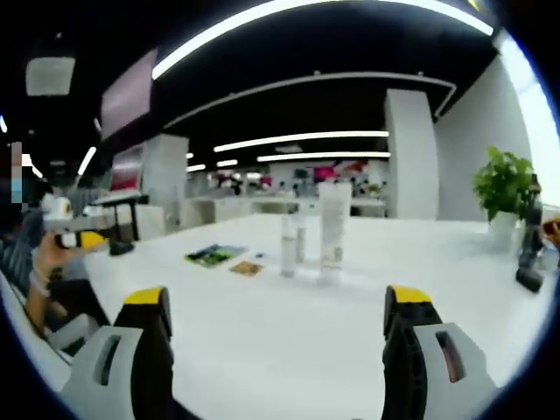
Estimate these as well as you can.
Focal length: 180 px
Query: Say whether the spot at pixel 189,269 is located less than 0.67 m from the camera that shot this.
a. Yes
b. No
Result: a. Yes
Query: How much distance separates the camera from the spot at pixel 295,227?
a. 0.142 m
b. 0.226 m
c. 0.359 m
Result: c. 0.359 m
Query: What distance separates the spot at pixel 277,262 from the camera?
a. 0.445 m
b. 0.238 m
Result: a. 0.445 m
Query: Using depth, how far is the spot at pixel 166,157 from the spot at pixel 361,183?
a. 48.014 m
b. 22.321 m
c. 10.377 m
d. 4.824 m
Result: d. 4.824 m
